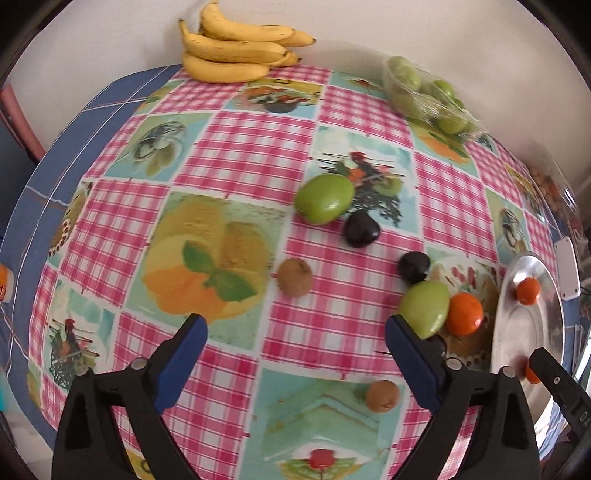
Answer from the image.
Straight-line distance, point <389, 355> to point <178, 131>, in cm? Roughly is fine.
32 cm

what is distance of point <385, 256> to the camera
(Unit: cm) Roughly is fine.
18 cm

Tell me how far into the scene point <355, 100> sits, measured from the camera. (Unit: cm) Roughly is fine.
27 cm

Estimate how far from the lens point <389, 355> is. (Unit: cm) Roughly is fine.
15 cm

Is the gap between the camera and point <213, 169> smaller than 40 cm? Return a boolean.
True

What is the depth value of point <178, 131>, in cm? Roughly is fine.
22 cm

